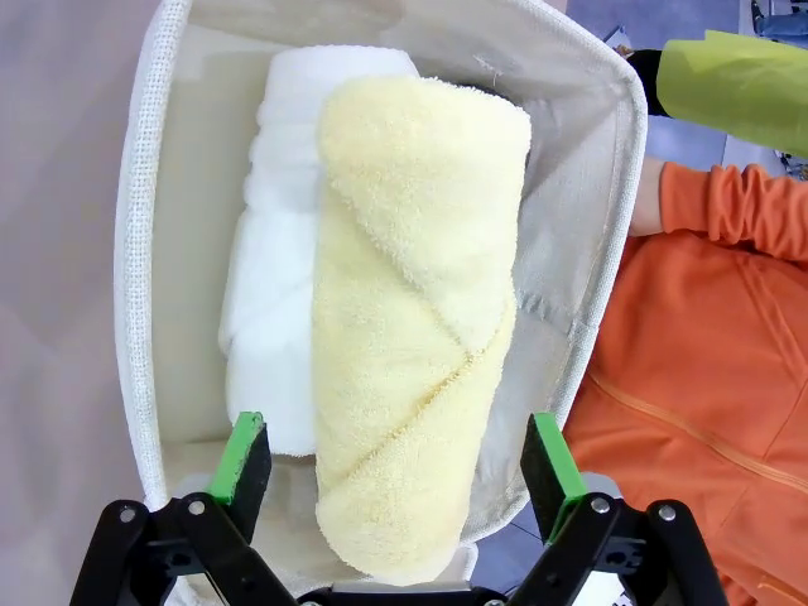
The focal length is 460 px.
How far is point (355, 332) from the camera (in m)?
0.162
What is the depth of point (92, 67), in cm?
17.4
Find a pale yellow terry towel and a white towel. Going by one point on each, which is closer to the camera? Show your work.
Pale yellow terry towel: pixel (424, 154), depth ≈ 13.4 cm
White towel: pixel (265, 331), depth ≈ 21.4 cm
Comparison: 13.4 < 21.4
Closer to the camera: pale yellow terry towel
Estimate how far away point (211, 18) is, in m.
0.186
